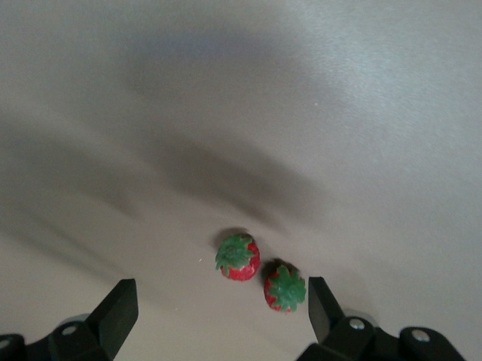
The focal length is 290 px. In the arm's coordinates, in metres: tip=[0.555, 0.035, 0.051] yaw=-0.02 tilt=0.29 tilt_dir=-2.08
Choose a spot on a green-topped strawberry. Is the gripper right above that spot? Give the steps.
Green-topped strawberry: pixel (238, 252)
Going straight down, the gripper lands at: (236, 240)
Gap right in the picture ≈ 0.003 m
Gap up in the picture ≈ -0.005 m
Picture right, in the arm's axes = (cos(yaw), sin(yaw)) = (cos(-0.02), sin(-0.02)) = (1.000, -0.020)
Picture up, in the arm's axes = (-sin(yaw), cos(yaw)) = (0.020, 1.000)
Move = gap right × picture right + gap up × picture up = 0.003 × (1.000, -0.020) + (-0.005) × (0.020, 1.000) = (0.003, -0.005) m
New position = tip + move = (0.555, 0.035) + (0.003, -0.005) = (0.558, 0.030) m
Length of the move = √(0.003² + (-0.005)²) = 0.006 m
Lined up (within 0.02 m)? 0.006 < 0.02, so yes
